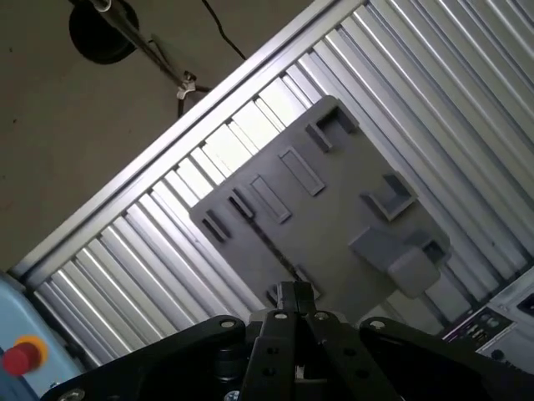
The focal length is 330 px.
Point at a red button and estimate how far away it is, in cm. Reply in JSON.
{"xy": [21, 358], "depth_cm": 32.2}
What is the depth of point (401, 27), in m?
0.357
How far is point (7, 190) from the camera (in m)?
1.159
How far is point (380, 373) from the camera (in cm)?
8.0
